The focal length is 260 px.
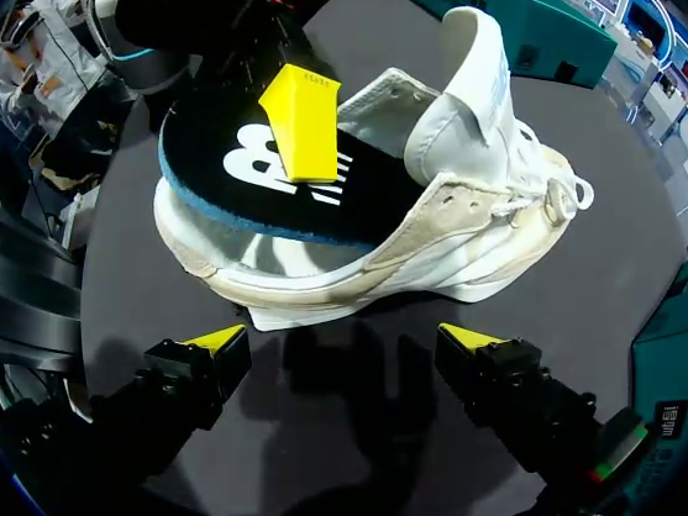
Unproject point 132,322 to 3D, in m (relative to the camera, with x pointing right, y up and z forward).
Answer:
(-0.204, -0.068, 0.188)

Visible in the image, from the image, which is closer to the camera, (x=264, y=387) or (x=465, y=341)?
(x=465, y=341)

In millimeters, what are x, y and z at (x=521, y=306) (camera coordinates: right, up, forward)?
(141, -42, 171)

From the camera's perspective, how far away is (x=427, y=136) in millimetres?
66

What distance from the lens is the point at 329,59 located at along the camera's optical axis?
278mm

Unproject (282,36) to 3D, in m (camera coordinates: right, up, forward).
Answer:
(-0.025, 0.086, 0.073)

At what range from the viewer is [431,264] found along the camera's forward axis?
4.34 inches

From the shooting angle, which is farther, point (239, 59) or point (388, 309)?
point (388, 309)

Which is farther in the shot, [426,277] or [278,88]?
[426,277]

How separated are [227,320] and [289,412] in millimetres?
84

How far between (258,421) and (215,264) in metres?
0.137

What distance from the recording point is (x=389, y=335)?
0.576 feet

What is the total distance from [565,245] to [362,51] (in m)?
0.348

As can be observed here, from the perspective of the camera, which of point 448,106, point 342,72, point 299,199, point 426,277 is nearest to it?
point 448,106

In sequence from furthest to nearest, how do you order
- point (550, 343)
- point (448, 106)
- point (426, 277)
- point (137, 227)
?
point (137, 227)
point (550, 343)
point (426, 277)
point (448, 106)

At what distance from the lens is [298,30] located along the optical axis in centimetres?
7.8

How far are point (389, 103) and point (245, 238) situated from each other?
9.2cm

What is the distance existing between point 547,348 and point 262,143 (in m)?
0.239

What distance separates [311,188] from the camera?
0.088 m

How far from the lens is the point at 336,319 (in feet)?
0.581

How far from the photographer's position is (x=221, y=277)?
0.099 metres

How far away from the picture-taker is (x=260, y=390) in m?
0.168

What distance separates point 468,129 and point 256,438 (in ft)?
0.734
